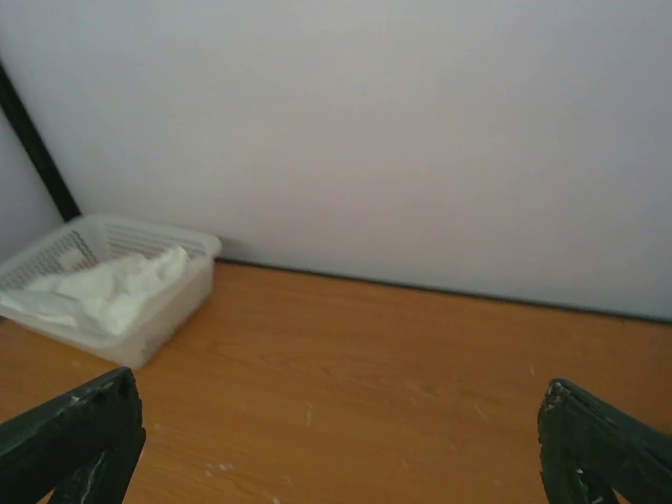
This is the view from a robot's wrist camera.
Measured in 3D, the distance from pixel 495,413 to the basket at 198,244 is 53.8 cm.
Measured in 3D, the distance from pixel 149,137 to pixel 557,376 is 75.5 cm.
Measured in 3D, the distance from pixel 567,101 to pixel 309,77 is 33.7 cm.
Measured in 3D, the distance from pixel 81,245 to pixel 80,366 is 28.6 cm.
